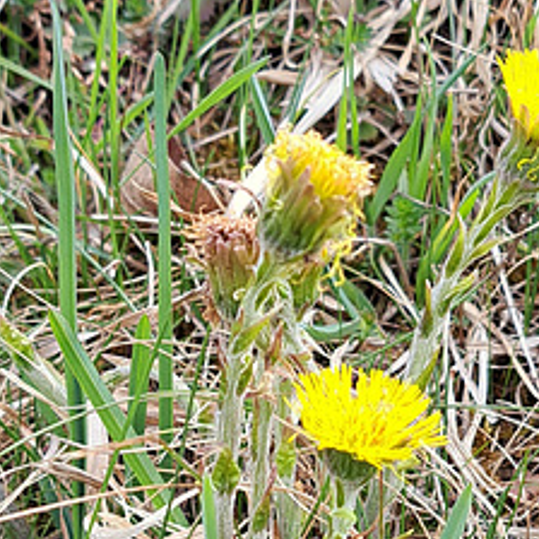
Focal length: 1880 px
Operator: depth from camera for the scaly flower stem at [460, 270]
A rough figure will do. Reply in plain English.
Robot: Maybe 12 inches.
